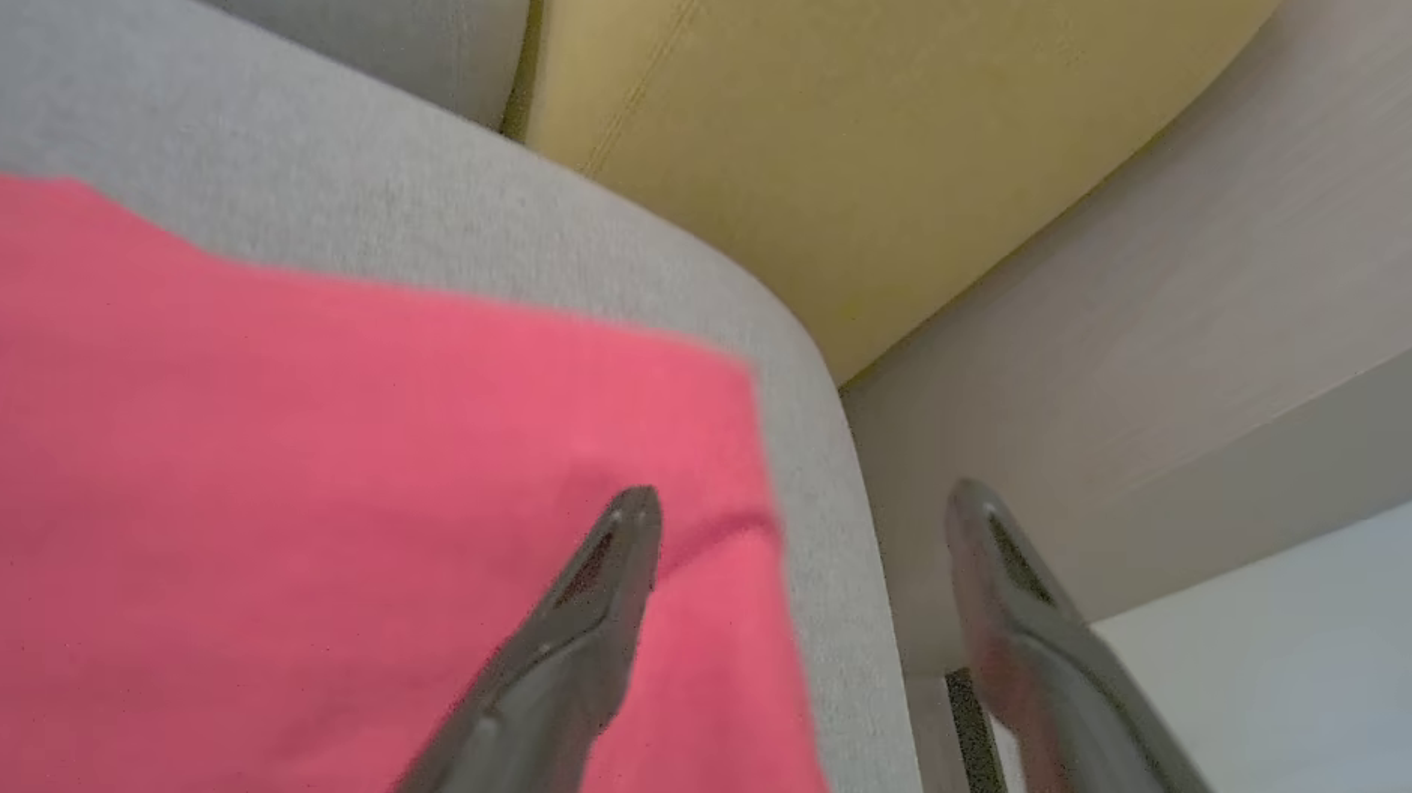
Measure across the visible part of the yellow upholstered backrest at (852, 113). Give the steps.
Real span ≈ 39.8 cm
Edges: (512, 113), (1175, 113)
Span in pixels = 1175 - 512 = 663 px
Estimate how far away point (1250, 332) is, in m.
0.396
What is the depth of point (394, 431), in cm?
20.9
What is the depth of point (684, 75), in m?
0.378
